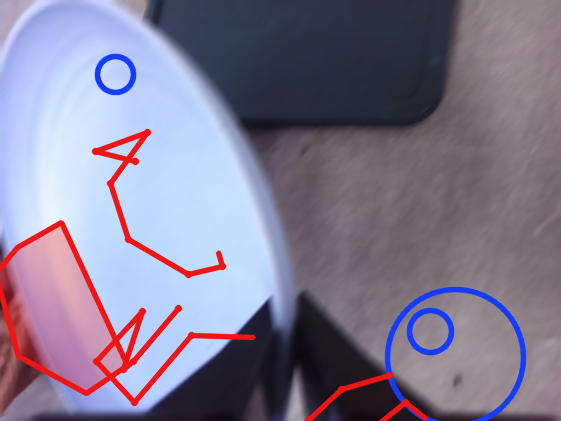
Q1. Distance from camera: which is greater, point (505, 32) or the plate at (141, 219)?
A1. point (505, 32)

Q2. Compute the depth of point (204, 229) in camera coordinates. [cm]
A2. ~14.3 cm

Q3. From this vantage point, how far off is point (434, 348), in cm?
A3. ~21.3 cm

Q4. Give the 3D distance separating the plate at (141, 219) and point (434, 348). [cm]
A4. ~16.3 cm

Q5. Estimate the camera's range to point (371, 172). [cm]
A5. ~24.8 cm

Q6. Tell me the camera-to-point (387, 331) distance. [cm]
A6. ~22.5 cm

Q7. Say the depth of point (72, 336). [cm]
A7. ~21.6 cm

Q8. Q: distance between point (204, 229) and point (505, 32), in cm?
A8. ~21.0 cm

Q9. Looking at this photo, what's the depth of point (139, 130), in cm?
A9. ~15.5 cm

